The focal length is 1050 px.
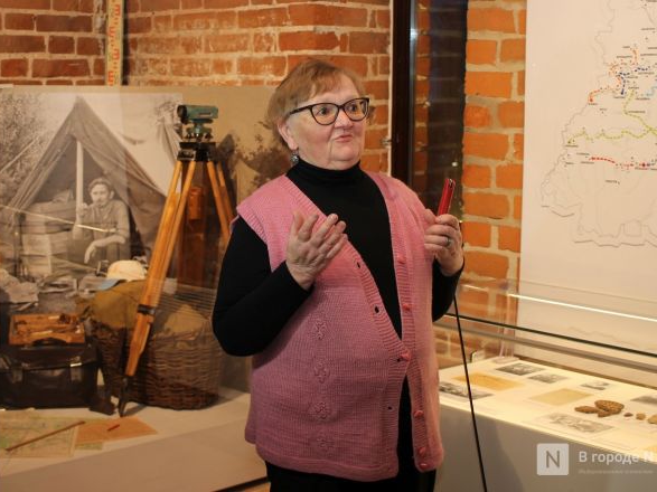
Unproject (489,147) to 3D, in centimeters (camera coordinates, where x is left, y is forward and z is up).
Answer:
(-55, 357, 34)

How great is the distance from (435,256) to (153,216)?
48.8 inches

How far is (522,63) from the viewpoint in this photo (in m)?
3.46

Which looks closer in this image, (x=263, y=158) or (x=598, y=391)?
(x=598, y=391)

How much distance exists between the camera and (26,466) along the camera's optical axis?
310 cm

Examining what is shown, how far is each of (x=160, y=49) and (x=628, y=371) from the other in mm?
2639

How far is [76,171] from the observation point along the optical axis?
313 cm

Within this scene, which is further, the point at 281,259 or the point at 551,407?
the point at 551,407

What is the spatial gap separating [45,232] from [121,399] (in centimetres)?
59

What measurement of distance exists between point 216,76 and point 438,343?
67.7 inches

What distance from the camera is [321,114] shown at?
89.5 inches

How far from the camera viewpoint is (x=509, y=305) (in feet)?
9.35

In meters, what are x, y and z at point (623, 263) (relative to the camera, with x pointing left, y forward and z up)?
(-0.90, 3.19, -0.05)

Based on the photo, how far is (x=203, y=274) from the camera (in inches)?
134

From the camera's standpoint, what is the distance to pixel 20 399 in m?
3.04

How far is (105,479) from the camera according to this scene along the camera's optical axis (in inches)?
128

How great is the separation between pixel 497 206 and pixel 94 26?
7.06 feet

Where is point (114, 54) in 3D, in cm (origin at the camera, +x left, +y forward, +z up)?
(94, 461, 85)

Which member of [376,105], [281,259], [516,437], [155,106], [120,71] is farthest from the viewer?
[120,71]

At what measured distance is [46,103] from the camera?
10.0ft

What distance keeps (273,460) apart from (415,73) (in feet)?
6.56

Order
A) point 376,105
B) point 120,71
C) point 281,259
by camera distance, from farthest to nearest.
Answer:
point 120,71 → point 376,105 → point 281,259
